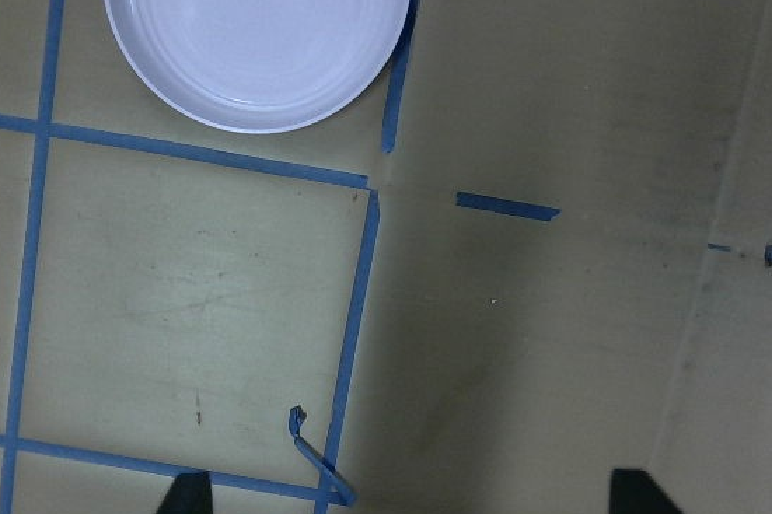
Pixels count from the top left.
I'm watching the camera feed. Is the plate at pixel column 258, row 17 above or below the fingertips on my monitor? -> Above
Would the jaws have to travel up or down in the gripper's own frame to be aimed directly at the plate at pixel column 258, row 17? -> Up
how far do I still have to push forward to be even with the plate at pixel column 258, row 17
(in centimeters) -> Roughly 30.0 cm
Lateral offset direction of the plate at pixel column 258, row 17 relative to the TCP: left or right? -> Left
